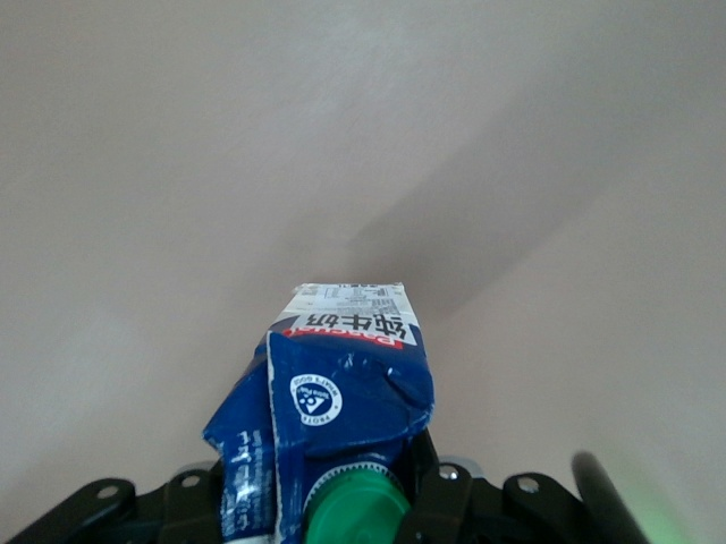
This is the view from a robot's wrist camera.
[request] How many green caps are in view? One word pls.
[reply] One
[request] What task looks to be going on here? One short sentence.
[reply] The gripper is holding a blue carton.
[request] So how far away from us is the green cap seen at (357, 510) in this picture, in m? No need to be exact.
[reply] Roughly 0.12 meters
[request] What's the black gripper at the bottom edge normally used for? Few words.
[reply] Grasping and holding objects
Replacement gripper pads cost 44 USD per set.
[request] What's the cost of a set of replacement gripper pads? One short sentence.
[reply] A set of replacement gripper pads costs 44 USD.
